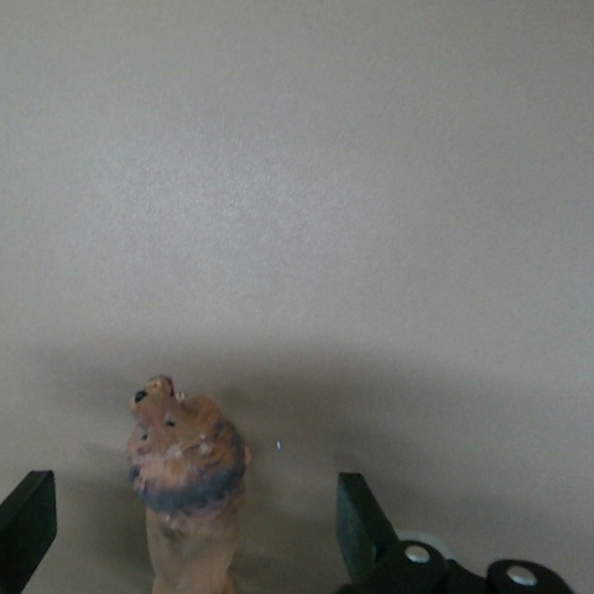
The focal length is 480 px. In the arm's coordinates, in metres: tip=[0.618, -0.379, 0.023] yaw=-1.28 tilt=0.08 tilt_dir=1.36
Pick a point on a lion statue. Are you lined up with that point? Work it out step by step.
Lion statue: pixel (185, 477)
Where the gripper would land: (197, 483)
Gap right in the picture ~ 0.000 m
Gap up in the picture ~ 0.015 m
Picture right, in the arm's axes = (cos(yaw), sin(yaw)) = (cos(-1.28), sin(-1.28)) = (0.287, -0.958)
Picture up, in the arm's axes = (-sin(yaw), cos(yaw)) = (0.958, 0.287)
Move = gap right * picture right + gap up * picture up = 0.000 * (0.287, -0.958) + 0.015 * (0.958, 0.287) = (0.014, 0.004) m
New position = tip + move = (0.618, -0.379) + (0.014, 0.004) = (0.632, -0.375) m
Distance to move = sqrt(0.014**2 + 0.004**2) = 0.015 m
Lined up (within 0.02 m)? 0.015 < 0.02, so yes
